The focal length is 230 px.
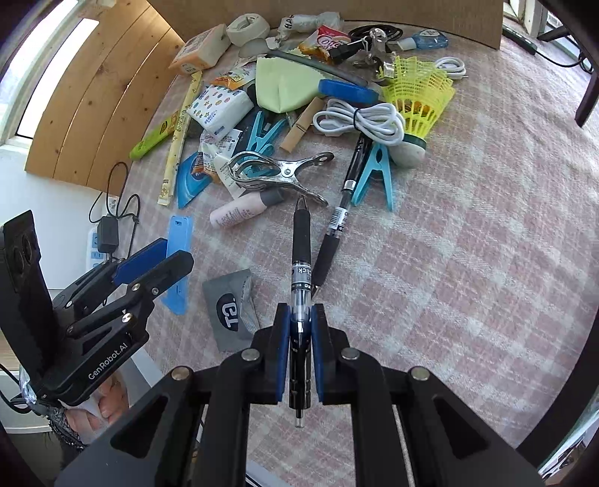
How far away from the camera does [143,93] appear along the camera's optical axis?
329mm

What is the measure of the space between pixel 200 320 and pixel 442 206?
0.252m

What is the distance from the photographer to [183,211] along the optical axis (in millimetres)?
254

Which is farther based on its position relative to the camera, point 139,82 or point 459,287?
point 139,82

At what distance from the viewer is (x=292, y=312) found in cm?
11.4

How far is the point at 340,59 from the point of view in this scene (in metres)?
0.178

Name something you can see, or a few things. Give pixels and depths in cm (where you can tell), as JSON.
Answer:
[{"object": "yellow shuttlecock", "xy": [419, 97]}, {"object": "grey sachet", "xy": [230, 309], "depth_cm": 20.9}, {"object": "black click pen", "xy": [301, 262], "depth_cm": 12.2}, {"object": "pink tube", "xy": [240, 212], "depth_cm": 20.4}, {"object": "white cable", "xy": [359, 122]}]

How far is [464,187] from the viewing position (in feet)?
0.427

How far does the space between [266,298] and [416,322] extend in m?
0.122

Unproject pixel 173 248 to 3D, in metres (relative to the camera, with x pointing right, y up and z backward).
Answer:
(-0.103, 0.001, -0.167)

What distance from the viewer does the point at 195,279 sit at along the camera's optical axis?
0.233 meters

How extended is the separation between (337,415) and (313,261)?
134mm

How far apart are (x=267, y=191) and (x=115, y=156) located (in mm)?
433

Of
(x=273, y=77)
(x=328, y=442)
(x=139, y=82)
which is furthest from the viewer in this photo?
(x=139, y=82)

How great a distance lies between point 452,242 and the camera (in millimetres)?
133

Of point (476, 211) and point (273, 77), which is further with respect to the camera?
point (273, 77)

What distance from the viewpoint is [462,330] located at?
0.124 m

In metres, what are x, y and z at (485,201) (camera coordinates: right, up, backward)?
(0.132, 0.034, -0.122)
